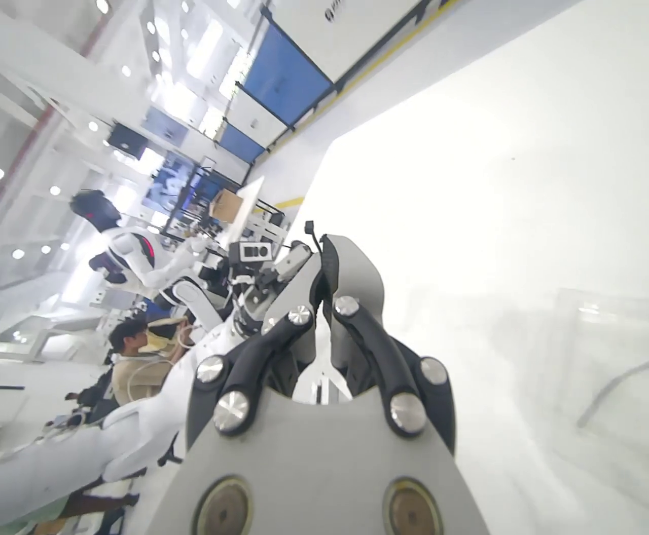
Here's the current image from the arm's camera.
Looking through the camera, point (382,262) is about 0.374 m away.
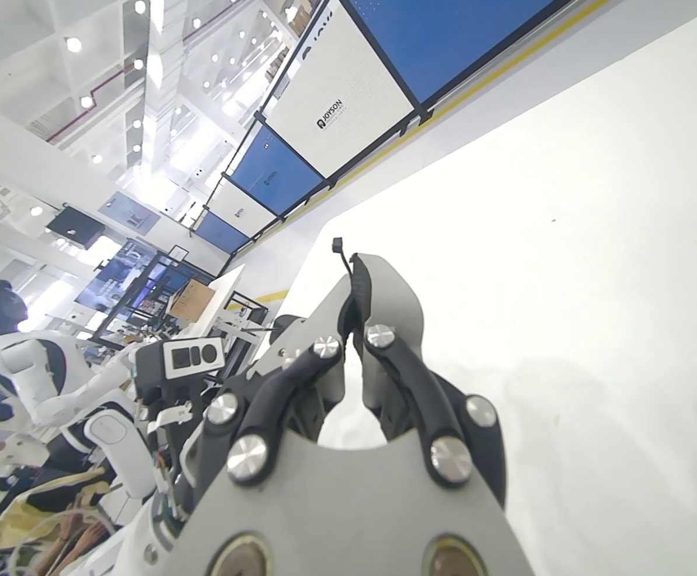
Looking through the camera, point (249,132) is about 2.683 m away.
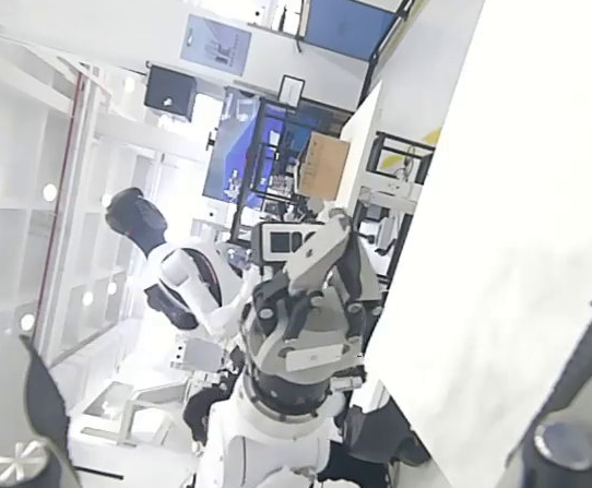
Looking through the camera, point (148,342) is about 5.566 m away.
